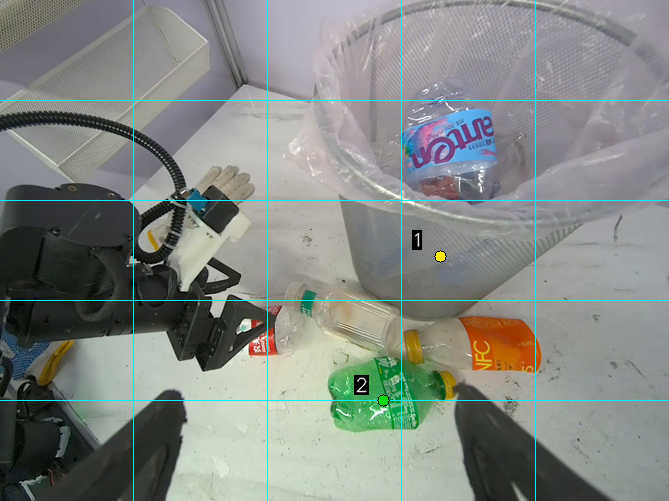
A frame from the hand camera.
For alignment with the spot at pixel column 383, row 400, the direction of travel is right.
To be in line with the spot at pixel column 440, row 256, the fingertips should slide 10.6 cm right.
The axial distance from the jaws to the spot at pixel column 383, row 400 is 15.3 cm.
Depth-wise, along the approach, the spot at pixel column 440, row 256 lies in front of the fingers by 14.2 cm.
